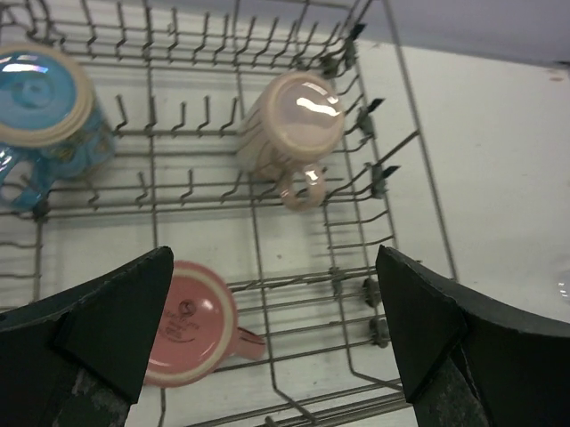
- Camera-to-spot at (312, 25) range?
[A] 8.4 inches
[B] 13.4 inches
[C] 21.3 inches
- [C]
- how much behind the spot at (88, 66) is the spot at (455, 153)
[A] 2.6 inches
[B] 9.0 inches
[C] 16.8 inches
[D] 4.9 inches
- [D]
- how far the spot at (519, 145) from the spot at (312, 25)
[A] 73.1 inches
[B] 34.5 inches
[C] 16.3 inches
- [C]
